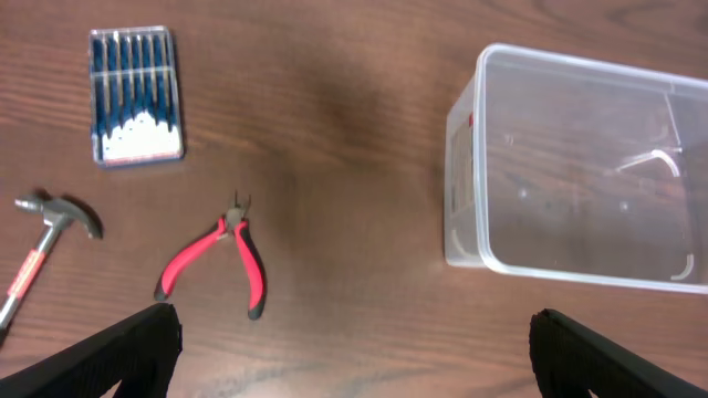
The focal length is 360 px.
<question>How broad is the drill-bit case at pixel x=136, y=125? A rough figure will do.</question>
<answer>around 7 cm</answer>
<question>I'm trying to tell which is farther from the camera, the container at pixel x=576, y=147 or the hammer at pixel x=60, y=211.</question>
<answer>the container</answer>
